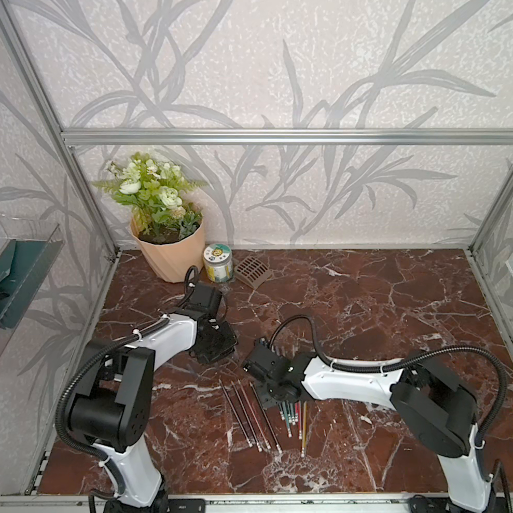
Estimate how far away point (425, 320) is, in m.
1.062
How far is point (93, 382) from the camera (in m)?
0.499
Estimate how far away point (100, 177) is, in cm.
106.6
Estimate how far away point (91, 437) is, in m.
0.492
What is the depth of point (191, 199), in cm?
113.1
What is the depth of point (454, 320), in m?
1.062
